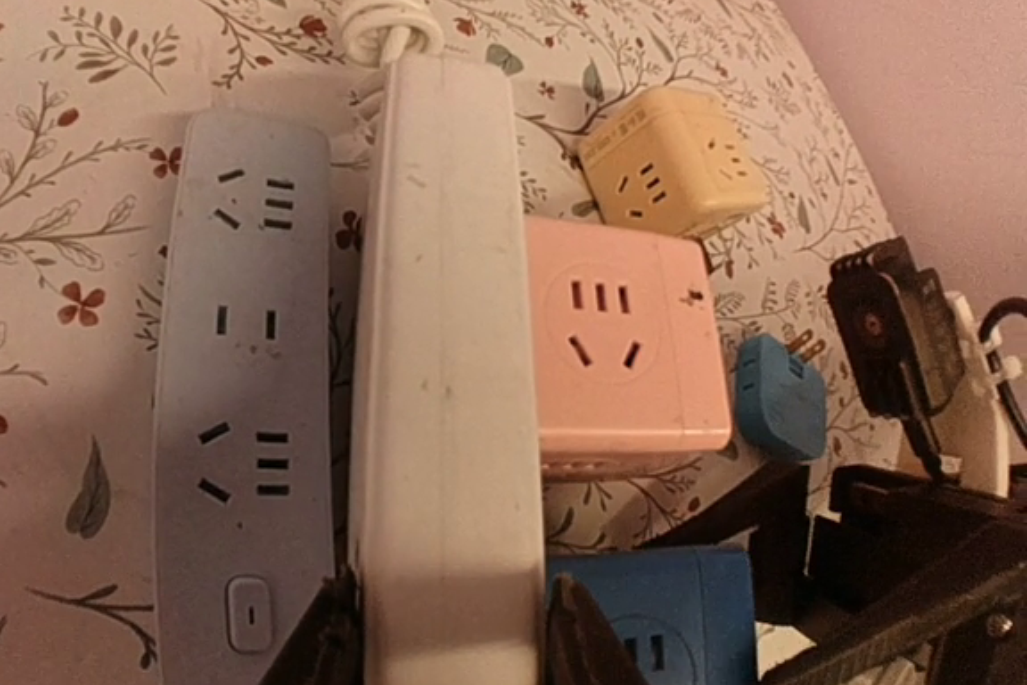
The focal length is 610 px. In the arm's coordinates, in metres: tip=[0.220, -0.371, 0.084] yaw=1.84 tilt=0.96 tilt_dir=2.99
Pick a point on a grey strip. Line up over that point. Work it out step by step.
Grey strip: at (243, 416)
Going straight down, the gripper lands at: (453, 607)
Gap right in the image: about -0.027 m
Gap up in the image: about 0.040 m
Image right, in the arm's axes = (cos(yaw), sin(yaw)) = (cos(1.84), sin(1.84)) = (-0.266, 0.964)
Image up, in the arm's axes = (-sin(yaw), cos(yaw)) = (-0.964, -0.266)
Move = gap right * image right + gap up * image up = -0.027 * (-0.266, 0.964) + 0.040 * (-0.964, -0.266) = (-0.031, -0.037) m
New position = tip + move = (0.220, -0.371) + (-0.031, -0.037) = (0.189, -0.408) m
Distance to move = sqrt((-0.031)^2 + (-0.037)^2) = 0.048 m
Lined up before moving (within 0.02 m)? 0.048 >= 0.02, so no
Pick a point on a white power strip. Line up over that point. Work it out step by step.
White power strip: at (439, 327)
Going straight down, the gripper lands at: (453, 607)
Gap right in the image: about -0.005 m
Gap up in the image: about 0.048 m
Image right, in the arm's axes = (cos(yaw), sin(yaw)) = (cos(1.84), sin(1.84)) = (-0.266, 0.964)
Image up, in the arm's axes = (-sin(yaw), cos(yaw)) = (-0.964, -0.266)
Move = gap right * image right + gap up * image up = -0.005 * (-0.266, 0.964) + 0.048 * (-0.964, -0.266) = (-0.045, -0.018) m
New position = tip + move = (0.220, -0.371) + (-0.045, -0.018) = (0.175, -0.389) m
Distance to move = sqrt((-0.045)^2 + (-0.018)^2) = 0.048 m
Lined up before moving (within 0.02 m)? 0.048 >= 0.02, so no
